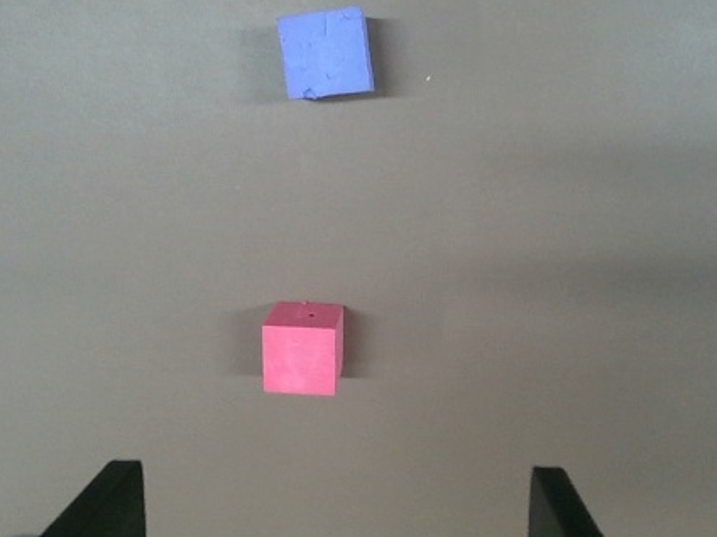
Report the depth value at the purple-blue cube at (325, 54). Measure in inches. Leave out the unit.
18.6
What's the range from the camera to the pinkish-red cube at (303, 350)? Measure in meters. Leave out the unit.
0.533
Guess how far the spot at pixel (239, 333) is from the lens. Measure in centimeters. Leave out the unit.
59.7
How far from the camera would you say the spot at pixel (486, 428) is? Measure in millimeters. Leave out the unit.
603
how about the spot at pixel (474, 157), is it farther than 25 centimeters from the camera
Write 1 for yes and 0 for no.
1
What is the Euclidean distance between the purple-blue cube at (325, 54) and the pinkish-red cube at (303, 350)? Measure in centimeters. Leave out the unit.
23.0
